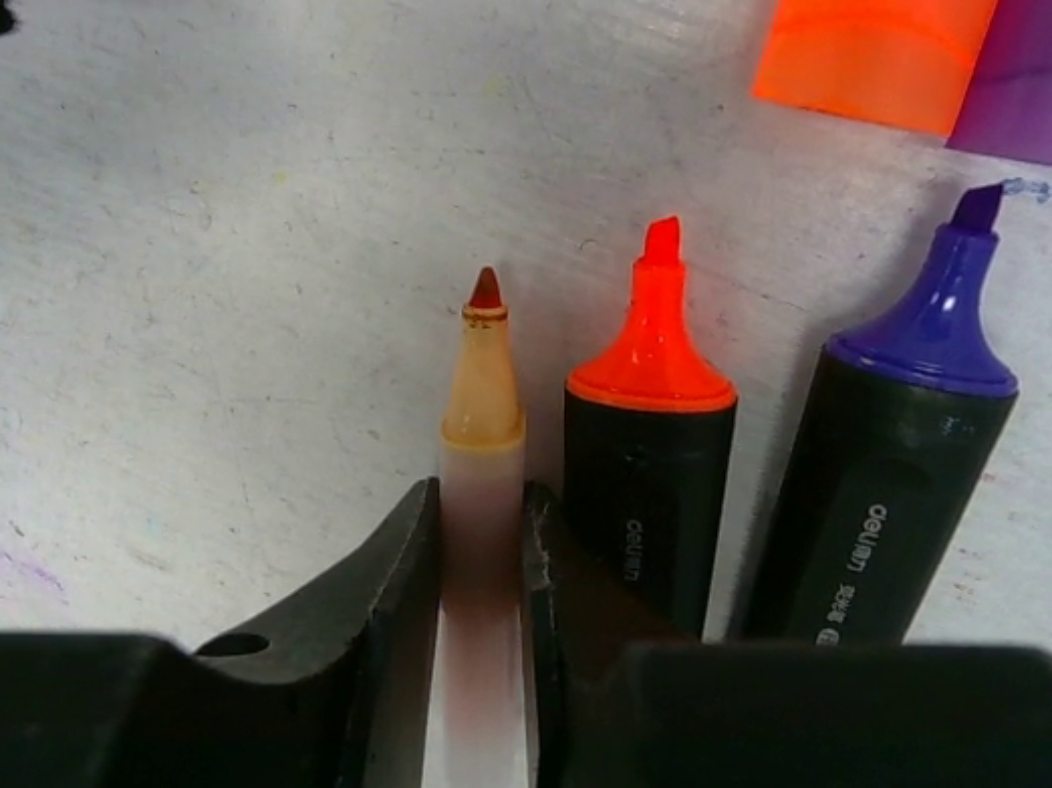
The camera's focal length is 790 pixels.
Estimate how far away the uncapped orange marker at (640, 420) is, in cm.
12.3
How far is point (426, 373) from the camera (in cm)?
14.7
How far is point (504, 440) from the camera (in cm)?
13.1
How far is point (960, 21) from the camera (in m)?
0.10
